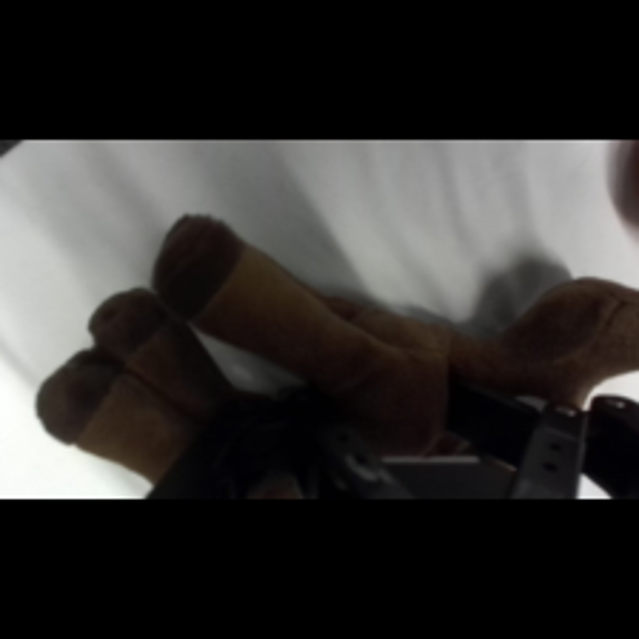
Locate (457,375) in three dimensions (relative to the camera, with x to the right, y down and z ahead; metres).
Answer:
(0.052, 0.019, 0.130)

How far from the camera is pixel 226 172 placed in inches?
5.32

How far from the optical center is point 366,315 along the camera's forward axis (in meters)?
0.133

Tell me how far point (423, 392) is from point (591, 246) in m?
0.120

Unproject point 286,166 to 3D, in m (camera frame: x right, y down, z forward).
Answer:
(-0.014, -0.063, 0.138)

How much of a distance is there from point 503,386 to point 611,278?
0.316 feet

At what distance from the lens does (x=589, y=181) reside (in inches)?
6.12

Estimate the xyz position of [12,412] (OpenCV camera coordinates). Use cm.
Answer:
(-13.0, 3.7, 14.5)

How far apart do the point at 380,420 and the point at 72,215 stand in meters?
0.137

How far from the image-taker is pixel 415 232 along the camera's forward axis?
5.92 inches

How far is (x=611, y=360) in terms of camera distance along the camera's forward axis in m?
0.118

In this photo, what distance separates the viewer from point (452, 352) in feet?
0.432

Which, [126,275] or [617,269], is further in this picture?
[617,269]

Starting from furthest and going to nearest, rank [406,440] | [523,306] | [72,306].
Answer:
[523,306] > [72,306] > [406,440]

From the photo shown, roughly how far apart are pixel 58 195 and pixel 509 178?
18.2cm

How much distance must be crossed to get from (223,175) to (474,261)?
0.114 m

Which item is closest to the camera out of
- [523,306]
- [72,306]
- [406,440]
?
[406,440]

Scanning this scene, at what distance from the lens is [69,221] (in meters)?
0.132

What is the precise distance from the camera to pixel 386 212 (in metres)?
0.147

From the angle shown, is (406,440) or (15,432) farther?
(15,432)

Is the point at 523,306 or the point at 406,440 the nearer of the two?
the point at 406,440

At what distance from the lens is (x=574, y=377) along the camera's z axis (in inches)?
4.72

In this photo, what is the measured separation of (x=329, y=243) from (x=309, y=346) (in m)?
0.056
